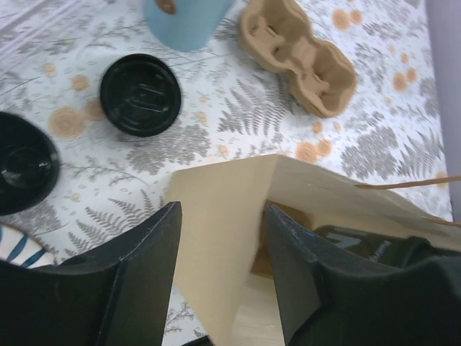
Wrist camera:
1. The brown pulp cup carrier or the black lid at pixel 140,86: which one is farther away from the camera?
The brown pulp cup carrier
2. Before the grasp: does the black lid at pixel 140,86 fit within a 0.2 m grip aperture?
Yes
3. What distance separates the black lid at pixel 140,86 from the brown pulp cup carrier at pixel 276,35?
0.249 m
